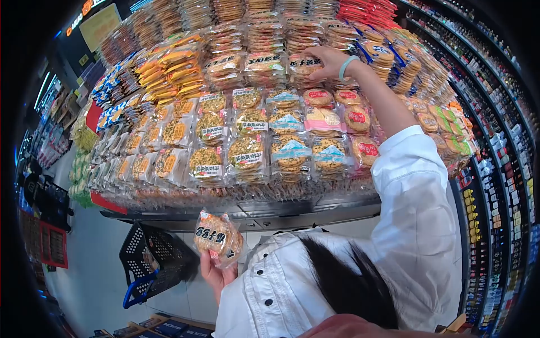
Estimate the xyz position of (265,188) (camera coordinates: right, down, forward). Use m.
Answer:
(-0.041, 0.020, 0.452)

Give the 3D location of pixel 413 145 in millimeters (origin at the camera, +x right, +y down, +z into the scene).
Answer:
(214, -57, 216)

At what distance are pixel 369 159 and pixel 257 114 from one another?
0.863 ft

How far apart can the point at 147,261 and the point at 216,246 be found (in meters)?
1.29

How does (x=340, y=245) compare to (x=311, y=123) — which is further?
(x=311, y=123)

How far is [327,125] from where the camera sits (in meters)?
0.37

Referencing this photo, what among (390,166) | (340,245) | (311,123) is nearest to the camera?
(340,245)

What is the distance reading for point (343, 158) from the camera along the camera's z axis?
35.0cm

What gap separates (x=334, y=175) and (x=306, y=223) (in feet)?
3.75

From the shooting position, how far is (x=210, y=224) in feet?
1.09

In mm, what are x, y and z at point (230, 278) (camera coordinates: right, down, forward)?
(-108, 211, 323)

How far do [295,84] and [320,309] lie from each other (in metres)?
0.48

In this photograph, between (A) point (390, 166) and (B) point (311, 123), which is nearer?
(A) point (390, 166)

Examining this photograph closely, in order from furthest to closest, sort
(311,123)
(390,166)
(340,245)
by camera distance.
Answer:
(311,123) > (390,166) > (340,245)

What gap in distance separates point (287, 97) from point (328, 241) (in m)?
0.34

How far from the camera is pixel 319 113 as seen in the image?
379mm

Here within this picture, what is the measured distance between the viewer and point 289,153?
345mm

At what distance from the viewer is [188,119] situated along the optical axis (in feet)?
1.22

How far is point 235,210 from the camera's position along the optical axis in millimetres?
708

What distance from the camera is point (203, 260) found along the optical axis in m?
0.29

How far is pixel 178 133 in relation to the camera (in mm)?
355

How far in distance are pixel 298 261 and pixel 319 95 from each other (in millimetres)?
379
